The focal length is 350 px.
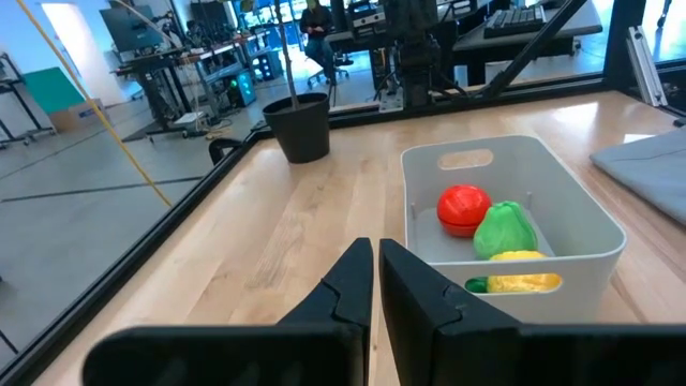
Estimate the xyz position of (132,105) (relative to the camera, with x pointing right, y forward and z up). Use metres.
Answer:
(-3.206, 5.172, 1.361)

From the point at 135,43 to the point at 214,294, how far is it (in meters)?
4.186

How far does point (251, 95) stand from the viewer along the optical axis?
4.623 meters

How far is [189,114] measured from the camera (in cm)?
429.4

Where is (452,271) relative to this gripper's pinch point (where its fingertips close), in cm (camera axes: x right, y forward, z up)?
(5.8, 11.1, -2.9)

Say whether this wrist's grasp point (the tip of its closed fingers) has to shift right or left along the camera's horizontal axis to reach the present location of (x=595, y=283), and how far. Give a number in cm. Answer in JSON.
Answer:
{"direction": "right", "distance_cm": 14.4}

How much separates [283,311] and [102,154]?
4890 millimetres

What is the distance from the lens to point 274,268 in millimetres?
373

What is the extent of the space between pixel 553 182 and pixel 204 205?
47.5cm

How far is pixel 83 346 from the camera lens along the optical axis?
326mm

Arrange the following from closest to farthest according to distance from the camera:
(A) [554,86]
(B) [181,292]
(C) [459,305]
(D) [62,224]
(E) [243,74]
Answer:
(C) [459,305] → (B) [181,292] → (A) [554,86] → (D) [62,224] → (E) [243,74]

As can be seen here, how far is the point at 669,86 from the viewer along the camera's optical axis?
62.1cm

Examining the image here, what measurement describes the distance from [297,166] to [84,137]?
5997 mm

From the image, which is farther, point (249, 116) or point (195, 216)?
point (249, 116)

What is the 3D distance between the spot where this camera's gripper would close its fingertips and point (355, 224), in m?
0.308

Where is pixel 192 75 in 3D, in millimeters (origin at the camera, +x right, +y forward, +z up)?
(-1851, 4167, 1456)

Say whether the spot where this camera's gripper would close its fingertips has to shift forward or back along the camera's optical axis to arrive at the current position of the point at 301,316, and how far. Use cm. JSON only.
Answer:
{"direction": "back", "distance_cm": 4.8}

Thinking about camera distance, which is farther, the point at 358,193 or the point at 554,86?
the point at 554,86

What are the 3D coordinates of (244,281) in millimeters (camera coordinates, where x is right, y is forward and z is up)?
(-106, 365, -90)

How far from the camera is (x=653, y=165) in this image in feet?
1.238

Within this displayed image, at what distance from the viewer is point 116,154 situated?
4069mm

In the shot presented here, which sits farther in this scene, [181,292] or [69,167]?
[69,167]

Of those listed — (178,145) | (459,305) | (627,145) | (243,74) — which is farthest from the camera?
(243,74)

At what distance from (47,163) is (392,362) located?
5607 millimetres

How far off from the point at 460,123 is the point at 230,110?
4.340m

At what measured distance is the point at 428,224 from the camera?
386mm

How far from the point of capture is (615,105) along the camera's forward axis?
1.856ft
